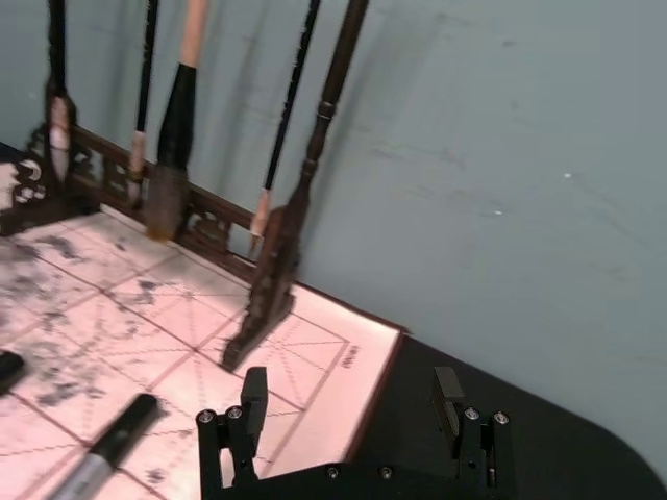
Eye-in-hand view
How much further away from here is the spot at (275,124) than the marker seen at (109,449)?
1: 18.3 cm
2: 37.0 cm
1
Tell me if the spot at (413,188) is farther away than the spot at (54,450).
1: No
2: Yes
2
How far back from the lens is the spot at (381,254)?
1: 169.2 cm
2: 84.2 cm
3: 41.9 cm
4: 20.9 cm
3
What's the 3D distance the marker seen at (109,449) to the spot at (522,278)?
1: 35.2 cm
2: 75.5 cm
1
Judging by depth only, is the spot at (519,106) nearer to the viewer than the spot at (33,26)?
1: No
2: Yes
2
